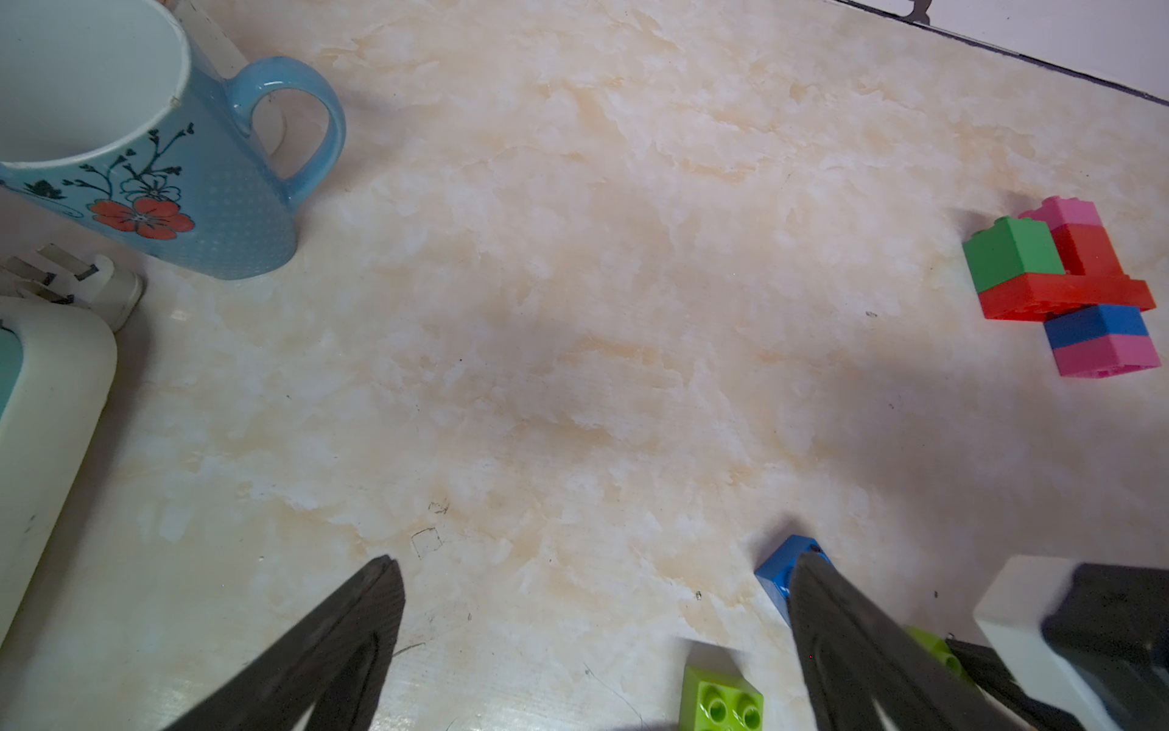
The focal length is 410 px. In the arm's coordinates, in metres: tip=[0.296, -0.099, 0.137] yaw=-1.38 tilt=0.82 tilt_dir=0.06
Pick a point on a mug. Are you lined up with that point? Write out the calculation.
Mug: at (131, 148)
Where the gripper would land if lowered vertically: (558, 541)
Gap right in the picture ≈ -0.153 m
Gap up in the picture ≈ 0.123 m
Picture right, in the arm's axes = (cos(yaw), sin(yaw)) = (cos(-1.38), sin(-1.38)) = (0.190, -0.982)
Picture up, in the arm's axes = (-sin(yaw), cos(yaw)) = (0.982, 0.190)
Move = gap right × picture right + gap up × picture up = -0.153 × (0.190, -0.982) + 0.123 × (0.982, 0.190) = (0.092, 0.174) m
Goal = tip + move = (0.296, -0.099) + (0.092, 0.174) = (0.388, 0.075) m
Length of the move = √(0.092² + 0.174²) = 0.197 m
Lined up (within 0.02 m)? 0.197 ≥ 0.02, so no
